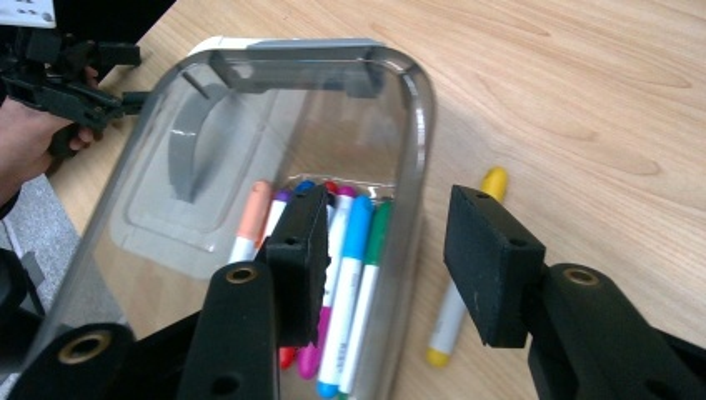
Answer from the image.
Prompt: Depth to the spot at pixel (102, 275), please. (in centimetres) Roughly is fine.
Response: Looks like 19 centimetres.

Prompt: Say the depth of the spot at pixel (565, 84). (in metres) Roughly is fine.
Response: Looks like 0.27 metres.

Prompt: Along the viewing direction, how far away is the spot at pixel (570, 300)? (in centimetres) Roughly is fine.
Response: 6 centimetres or so.

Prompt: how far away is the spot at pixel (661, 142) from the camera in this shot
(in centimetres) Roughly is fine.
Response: 23 centimetres.

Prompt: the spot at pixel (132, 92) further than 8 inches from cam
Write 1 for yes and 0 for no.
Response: 1

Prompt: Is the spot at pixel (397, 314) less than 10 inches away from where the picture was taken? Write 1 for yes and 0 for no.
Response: 1

